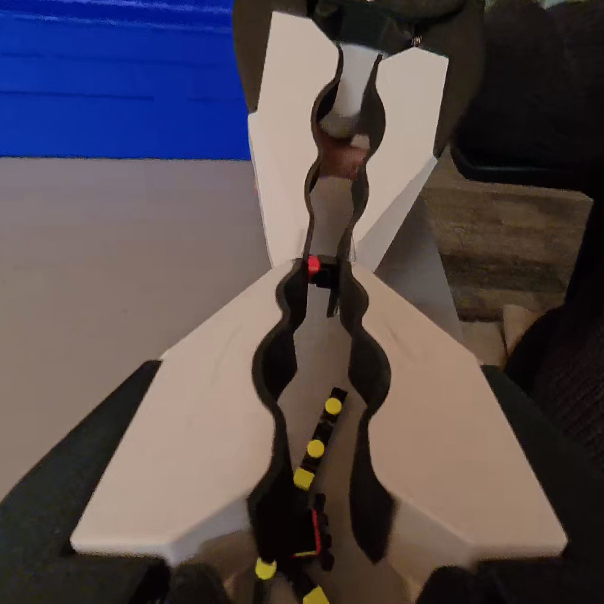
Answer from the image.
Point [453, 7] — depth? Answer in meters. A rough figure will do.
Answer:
0.18 m.
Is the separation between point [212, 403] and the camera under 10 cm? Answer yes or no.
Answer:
Yes.
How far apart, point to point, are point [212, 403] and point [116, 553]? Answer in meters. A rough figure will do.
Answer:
0.03 m.
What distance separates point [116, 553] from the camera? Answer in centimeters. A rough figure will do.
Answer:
6 cm.
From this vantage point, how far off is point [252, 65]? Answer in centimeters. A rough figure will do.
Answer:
17 cm.
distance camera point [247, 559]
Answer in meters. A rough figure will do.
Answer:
0.07 m.
